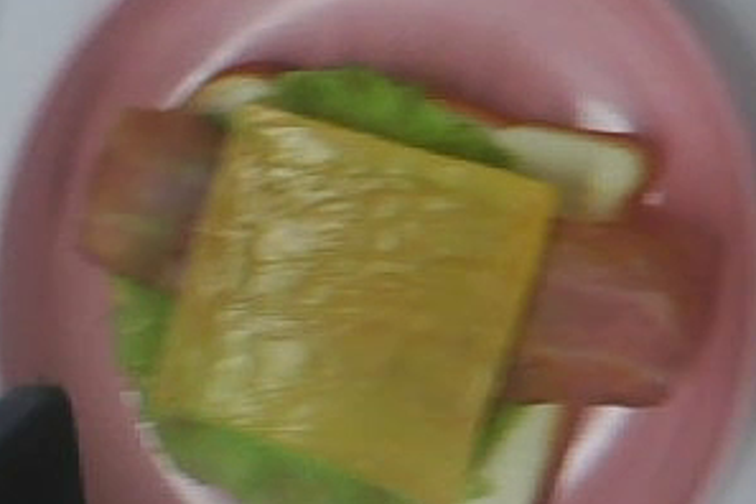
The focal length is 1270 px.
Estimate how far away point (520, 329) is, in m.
0.302
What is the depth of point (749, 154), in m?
0.308
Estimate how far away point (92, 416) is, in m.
0.351
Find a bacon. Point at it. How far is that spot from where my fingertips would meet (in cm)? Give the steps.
Where the fingertips would meet: pixel (466, 459), depth ≈ 12.0 cm
Bacon: pixel (151, 171), depth ≈ 33.1 cm
Forward = object depth - fingertip depth = 33.1 - 12.0 = 21.1 cm
Right of the fingertips ≈ -8.1 cm
Down from the fingertips ≈ -2.0 cm
Distance = √(forward² + right² + down²) = √(21.1² + (-8.1)² + (-2.0)²) = 22.7 cm
